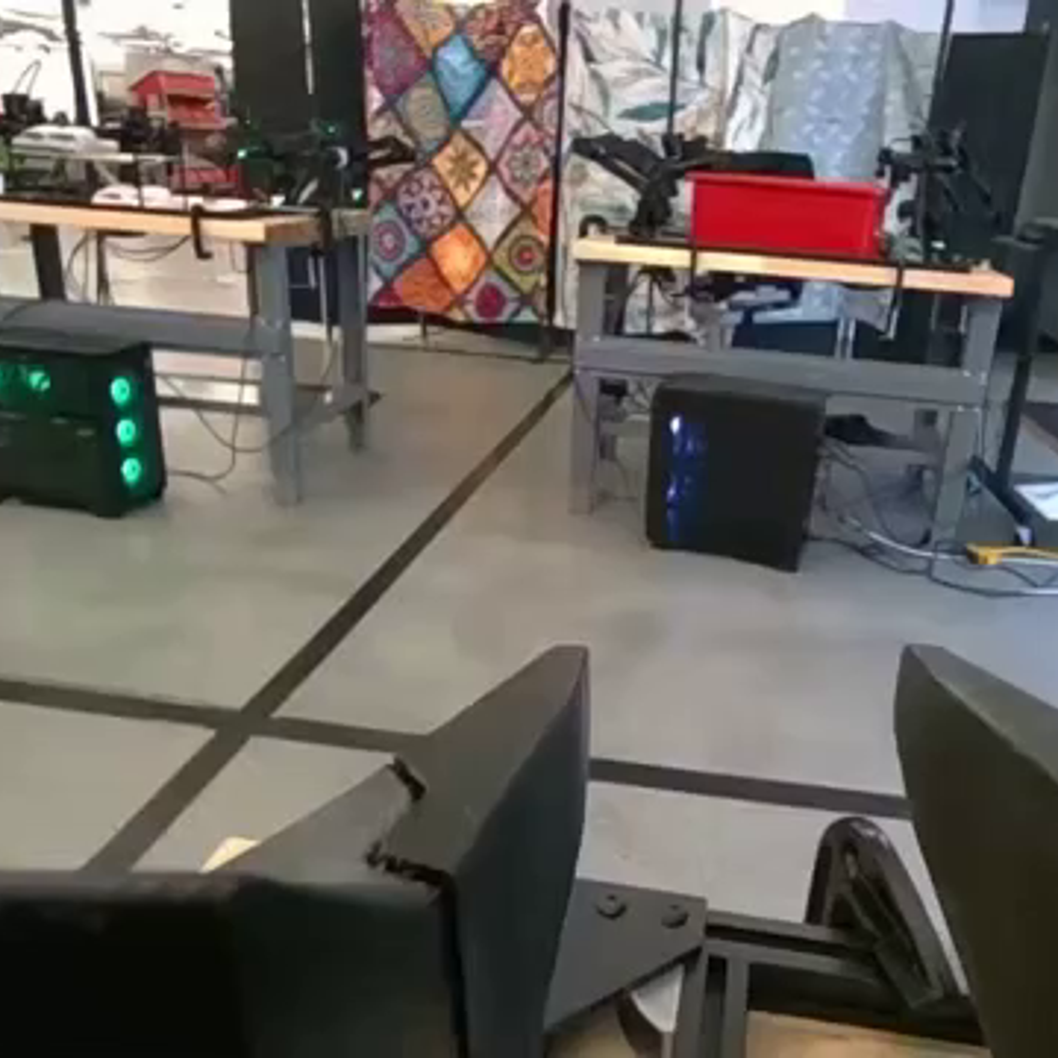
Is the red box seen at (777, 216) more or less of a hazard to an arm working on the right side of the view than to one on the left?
More

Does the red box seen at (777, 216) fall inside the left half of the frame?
No

